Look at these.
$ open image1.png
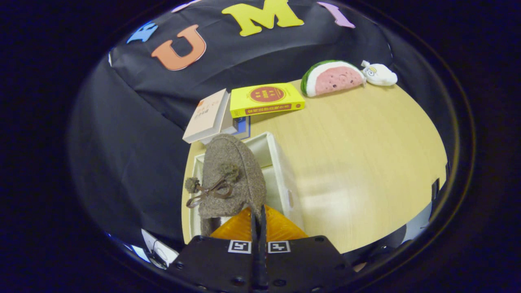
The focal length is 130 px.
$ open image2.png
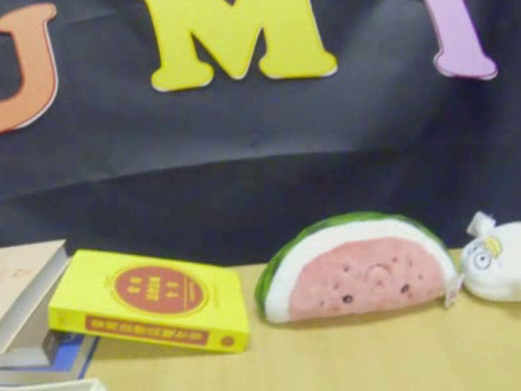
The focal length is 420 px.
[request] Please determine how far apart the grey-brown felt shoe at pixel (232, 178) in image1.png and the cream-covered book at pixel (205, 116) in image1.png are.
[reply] 44.2 cm.
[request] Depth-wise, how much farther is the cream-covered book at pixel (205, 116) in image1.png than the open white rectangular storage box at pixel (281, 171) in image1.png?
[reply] 28.4 cm.
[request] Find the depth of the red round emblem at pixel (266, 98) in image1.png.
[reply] 45.5 cm.
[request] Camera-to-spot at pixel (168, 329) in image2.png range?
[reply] 50.8 cm.
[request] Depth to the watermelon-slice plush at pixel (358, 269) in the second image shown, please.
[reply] 56.6 cm.
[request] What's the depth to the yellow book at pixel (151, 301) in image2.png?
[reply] 54.0 cm.
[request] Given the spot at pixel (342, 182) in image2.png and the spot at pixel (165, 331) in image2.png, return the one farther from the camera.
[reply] The spot at pixel (342, 182) in image2.png.
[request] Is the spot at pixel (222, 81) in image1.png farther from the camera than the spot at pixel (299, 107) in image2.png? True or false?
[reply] False.
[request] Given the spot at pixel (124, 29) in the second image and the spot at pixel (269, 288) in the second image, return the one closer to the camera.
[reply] The spot at pixel (269, 288) in the second image.
